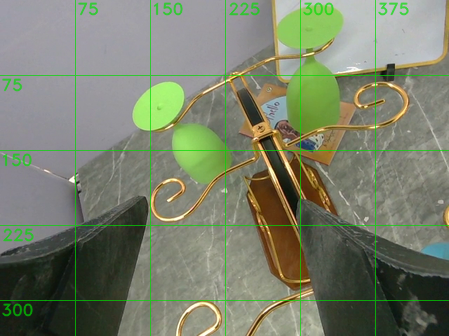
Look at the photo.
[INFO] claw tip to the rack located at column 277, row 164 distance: 96 mm
